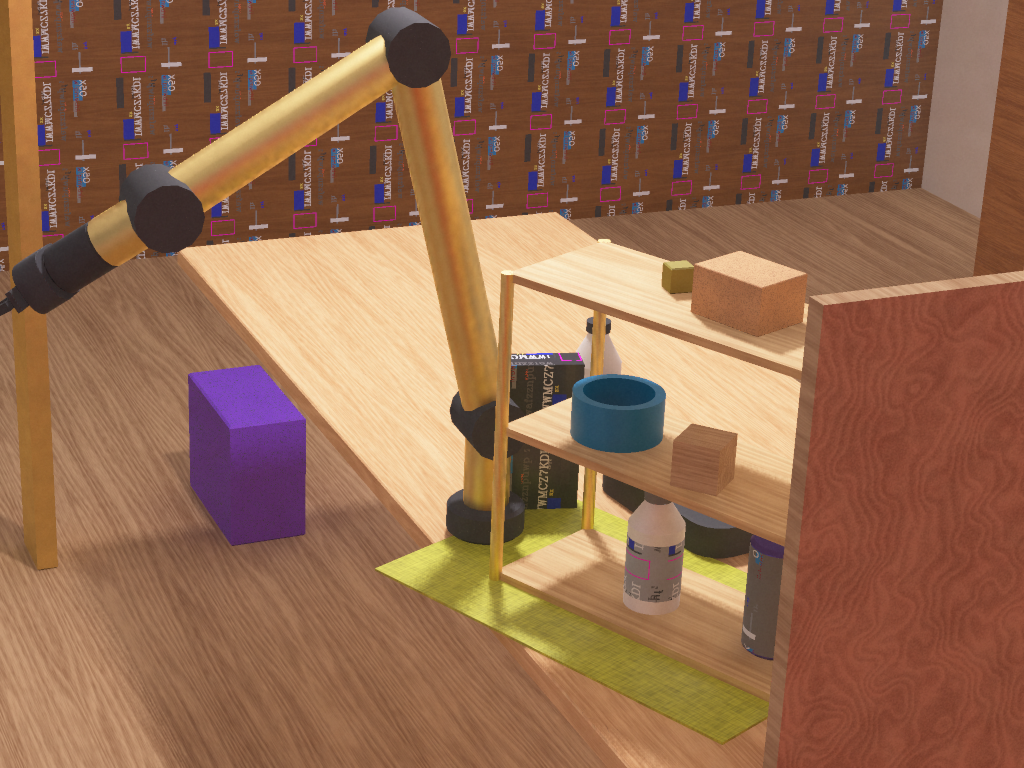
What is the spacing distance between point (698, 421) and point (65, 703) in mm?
1185

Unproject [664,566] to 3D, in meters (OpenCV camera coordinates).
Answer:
(0.158, 0.189, 2.185)

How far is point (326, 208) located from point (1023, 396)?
387.8cm

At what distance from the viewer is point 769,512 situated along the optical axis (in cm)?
205.0

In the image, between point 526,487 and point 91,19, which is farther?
point 91,19

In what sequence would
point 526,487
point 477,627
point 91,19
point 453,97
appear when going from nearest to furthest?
point 526,487 → point 477,627 → point 91,19 → point 453,97

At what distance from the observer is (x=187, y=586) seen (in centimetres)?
366.1

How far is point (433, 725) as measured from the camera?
3.272m

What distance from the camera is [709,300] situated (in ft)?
6.709

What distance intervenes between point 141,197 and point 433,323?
1.059 metres

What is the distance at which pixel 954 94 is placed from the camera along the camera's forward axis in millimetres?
5876

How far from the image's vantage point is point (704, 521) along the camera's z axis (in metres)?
2.432

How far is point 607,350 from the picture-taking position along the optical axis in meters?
2.554

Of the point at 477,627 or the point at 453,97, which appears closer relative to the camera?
the point at 477,627

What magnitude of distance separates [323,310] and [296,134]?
98.8 centimetres

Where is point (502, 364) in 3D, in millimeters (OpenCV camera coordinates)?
(-10, -20, 2186)

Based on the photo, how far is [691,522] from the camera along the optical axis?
92.64 inches

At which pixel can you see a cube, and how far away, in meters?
(703, 459), 2.072 meters
